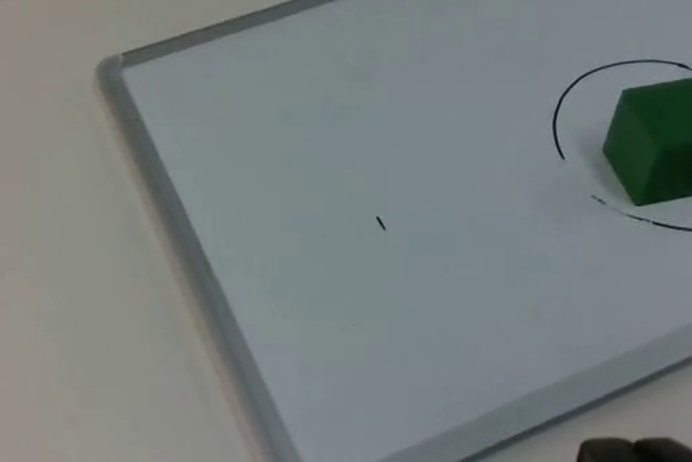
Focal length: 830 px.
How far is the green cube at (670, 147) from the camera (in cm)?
49.5
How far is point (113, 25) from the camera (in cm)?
66.7
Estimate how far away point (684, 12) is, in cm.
62.3
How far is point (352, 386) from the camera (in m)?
0.444
